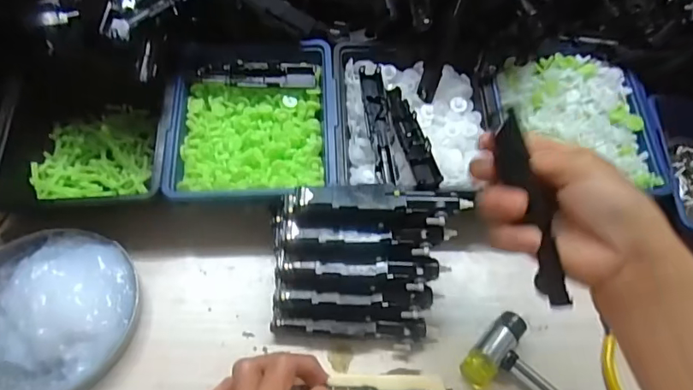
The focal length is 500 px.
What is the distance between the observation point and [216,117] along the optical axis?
0.464 m

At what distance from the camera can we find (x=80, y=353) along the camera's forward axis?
1.210 feet

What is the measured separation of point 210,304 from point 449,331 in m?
0.198

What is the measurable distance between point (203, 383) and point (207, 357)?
0.78 inches

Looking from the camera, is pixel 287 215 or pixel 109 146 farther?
pixel 109 146

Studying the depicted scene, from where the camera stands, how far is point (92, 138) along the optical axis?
0.484 metres

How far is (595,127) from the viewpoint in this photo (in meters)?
0.466

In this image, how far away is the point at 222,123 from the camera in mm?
462

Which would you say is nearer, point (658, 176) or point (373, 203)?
point (373, 203)

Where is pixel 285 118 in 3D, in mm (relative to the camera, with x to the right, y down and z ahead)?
(-57, -72, 465)

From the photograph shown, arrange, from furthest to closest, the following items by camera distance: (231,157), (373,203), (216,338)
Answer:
(231,157)
(216,338)
(373,203)

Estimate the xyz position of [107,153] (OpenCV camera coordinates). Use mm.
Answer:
(-231, -40, 481)

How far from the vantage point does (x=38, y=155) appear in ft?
1.535

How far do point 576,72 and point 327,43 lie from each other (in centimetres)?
24.3

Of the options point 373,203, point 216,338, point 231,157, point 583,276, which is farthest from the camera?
point 231,157

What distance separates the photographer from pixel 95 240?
42.5 cm

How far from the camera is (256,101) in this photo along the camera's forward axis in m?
0.474

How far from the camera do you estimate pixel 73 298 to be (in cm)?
37.2

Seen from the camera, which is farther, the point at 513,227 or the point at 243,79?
the point at 243,79

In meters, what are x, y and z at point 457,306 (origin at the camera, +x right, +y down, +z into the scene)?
(0.093, 0.094, 0.419)

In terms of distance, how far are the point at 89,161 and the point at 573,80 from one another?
0.472 metres

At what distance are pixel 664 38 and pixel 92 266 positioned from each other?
54.0 cm

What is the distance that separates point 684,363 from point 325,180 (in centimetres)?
27.2
